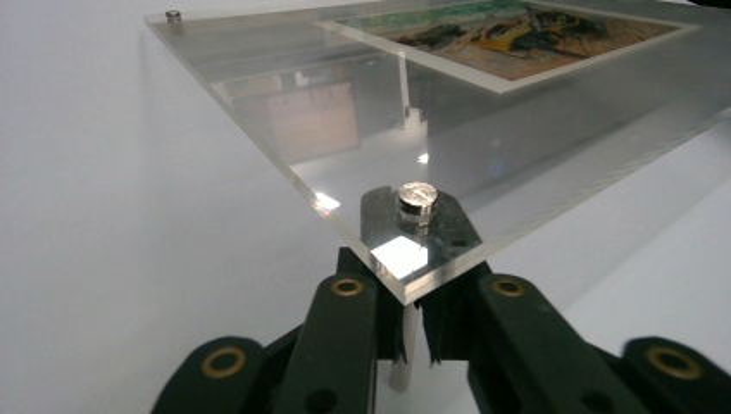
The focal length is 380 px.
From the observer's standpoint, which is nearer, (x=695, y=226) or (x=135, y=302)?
(x=135, y=302)

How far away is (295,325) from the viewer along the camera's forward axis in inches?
4.68

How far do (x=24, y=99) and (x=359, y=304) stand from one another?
19.5 centimetres

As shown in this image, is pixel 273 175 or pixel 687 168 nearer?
pixel 273 175

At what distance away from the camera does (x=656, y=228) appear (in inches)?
6.73

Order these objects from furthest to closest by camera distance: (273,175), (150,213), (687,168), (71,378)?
(687,168) > (273,175) > (150,213) > (71,378)

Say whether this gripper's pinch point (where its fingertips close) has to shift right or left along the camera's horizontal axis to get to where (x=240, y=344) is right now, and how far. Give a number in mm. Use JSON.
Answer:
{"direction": "left", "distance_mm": 30}

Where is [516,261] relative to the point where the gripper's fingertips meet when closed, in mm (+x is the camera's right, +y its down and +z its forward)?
(50, 14, 34)

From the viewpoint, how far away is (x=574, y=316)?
134 millimetres

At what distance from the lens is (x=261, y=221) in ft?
0.470

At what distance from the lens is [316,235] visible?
142 millimetres

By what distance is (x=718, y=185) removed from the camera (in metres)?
0.200

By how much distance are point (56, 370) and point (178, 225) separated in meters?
0.054

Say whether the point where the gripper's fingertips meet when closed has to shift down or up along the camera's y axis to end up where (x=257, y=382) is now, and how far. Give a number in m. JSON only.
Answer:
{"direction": "down", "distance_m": 0.018}

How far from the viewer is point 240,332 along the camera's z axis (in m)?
0.115

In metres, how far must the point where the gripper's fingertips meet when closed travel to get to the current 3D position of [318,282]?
0.036

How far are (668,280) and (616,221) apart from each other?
0.031 m

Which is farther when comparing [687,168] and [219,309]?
[687,168]

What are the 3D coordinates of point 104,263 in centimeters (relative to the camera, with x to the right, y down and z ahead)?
(-8.7, 1.9, 12.4)

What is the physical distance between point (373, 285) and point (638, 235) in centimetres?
15.3

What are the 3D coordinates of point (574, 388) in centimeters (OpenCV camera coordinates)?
(2.7, 2.3, 4.8)

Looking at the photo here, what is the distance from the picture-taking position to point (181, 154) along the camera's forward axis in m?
0.160

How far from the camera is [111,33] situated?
0.213 m

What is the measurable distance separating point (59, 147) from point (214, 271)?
9.2 centimetres

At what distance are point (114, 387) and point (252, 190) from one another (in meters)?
0.079

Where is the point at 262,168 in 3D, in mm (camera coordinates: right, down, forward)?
(-44, -17, 161)

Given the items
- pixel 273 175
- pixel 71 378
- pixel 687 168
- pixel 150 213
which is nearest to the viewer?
pixel 71 378
